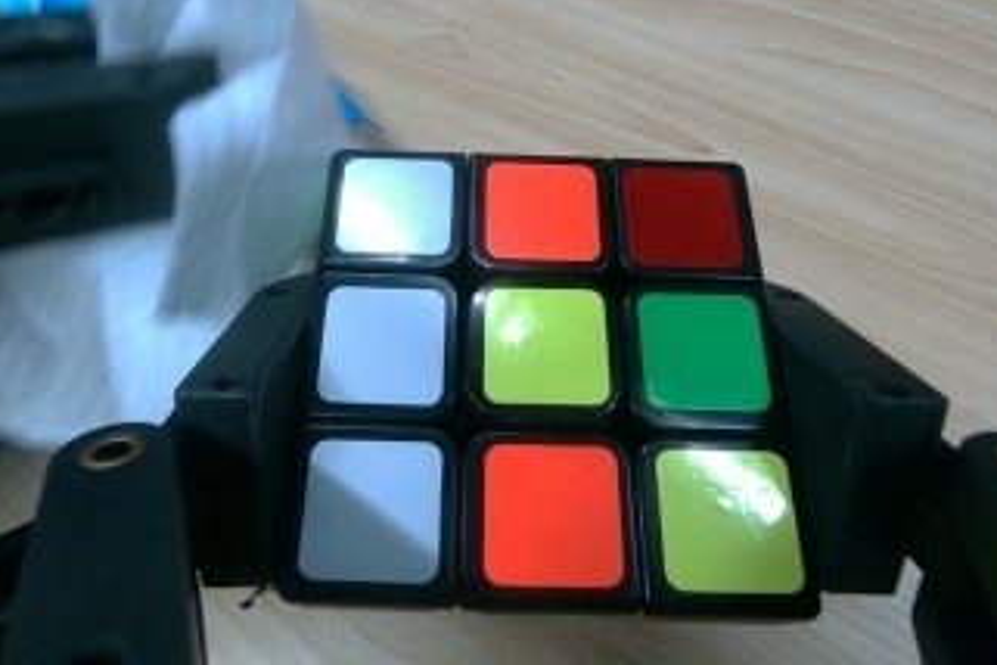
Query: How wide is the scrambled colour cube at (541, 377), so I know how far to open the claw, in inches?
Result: 1.9 in.
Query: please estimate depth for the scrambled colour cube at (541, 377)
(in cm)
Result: 7.0 cm.
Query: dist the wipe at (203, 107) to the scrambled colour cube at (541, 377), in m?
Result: 0.060 m.
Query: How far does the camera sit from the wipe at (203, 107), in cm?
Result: 9.3 cm.
